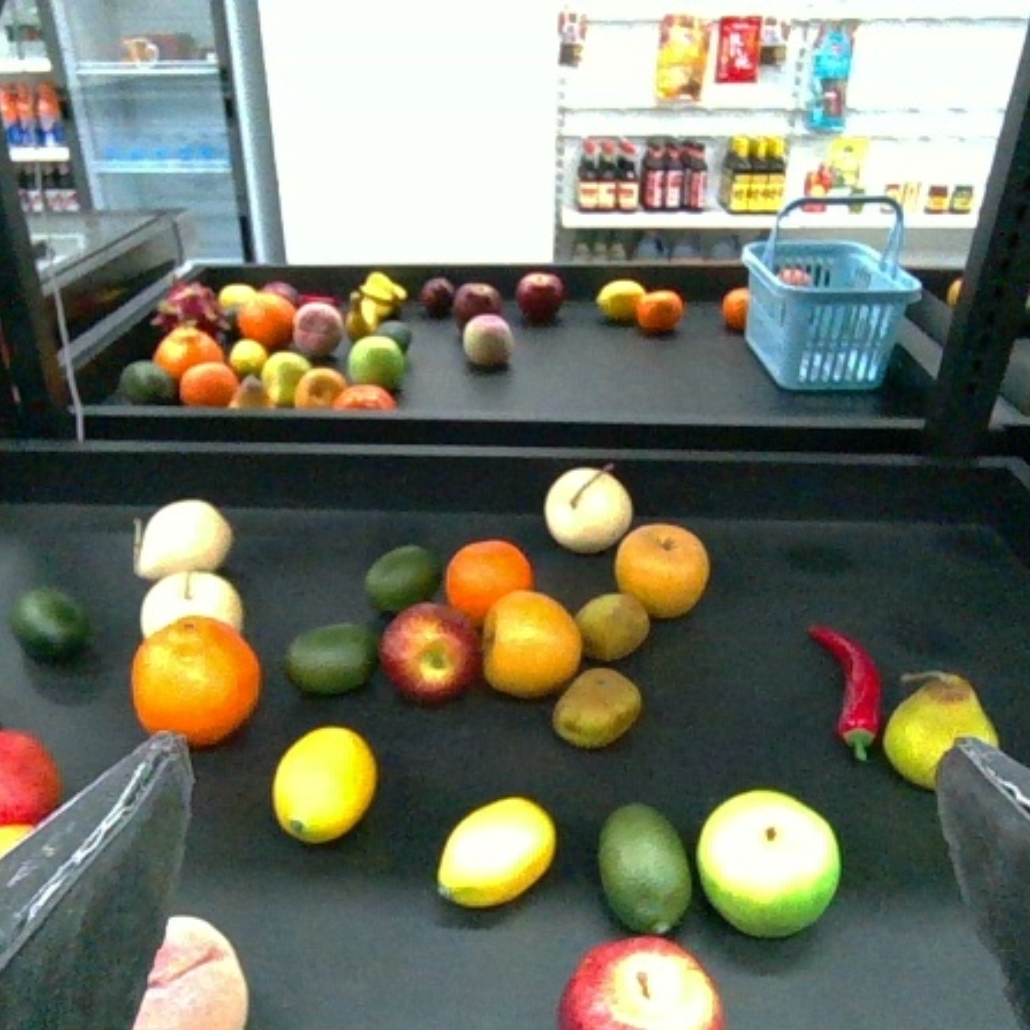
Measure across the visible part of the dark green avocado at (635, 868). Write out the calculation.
True size ≈ 5.8 cm
Opposite edges: (597, 868), (692, 868)
Size in pixels = 692 - 597 = 95 px
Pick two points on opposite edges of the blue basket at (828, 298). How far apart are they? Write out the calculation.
True size ≈ 25.6 cm
Opposite edges: (753, 296), (921, 291)
Size in pixels = √((921 - 753)² + (296 - 291)²) = 168 px
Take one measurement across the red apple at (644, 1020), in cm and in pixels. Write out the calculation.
True size ≈ 8.3 cm
Opposite edges: (558, 1020), (722, 1020)
Size in pixels = 722 - 558 = 164 px
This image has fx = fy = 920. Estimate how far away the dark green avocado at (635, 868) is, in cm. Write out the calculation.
Depth = focal length × true size / size in pixels = 920 × 5.8 / 95 = 56.2 cm
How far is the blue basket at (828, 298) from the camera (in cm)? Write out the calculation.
Depth = focal length × true size / size in pixels = 920 × 25.6 / 168 = 140.2 cm
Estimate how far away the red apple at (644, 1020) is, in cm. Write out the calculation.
Depth = focal length × true size / size in pixels = 920 × 8.3 / 164 = 46.6 cm
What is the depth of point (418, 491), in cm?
103.8
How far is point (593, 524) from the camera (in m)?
0.940
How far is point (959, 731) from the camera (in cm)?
64.5
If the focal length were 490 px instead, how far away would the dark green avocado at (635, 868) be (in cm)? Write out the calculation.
Depth = focal length × true size / size in pixels = 490 × 5.8 / 95 = 29.9 cm
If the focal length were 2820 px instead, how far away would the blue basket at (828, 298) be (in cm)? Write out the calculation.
Depth = focal length × true size / size in pixels = 2820 × 25.6 / 168 = 429.7 cm
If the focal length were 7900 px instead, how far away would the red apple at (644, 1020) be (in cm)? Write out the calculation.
Depth = focal length × true size / size in pixels = 7900 × 8.3 / 164 = 399.8 cm
